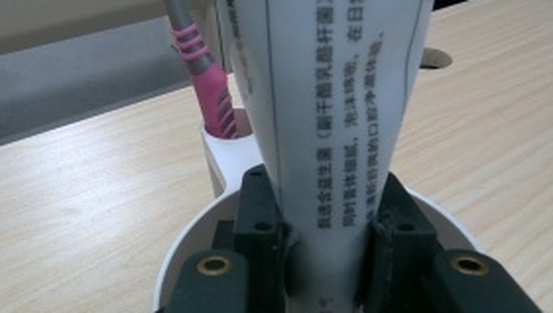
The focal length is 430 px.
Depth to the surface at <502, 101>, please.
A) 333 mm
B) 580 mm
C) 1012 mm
A

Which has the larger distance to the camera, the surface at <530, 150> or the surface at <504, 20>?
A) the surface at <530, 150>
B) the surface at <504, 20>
B

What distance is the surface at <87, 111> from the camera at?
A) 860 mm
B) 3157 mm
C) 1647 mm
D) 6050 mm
C

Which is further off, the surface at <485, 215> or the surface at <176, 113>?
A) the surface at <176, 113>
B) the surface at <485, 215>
A

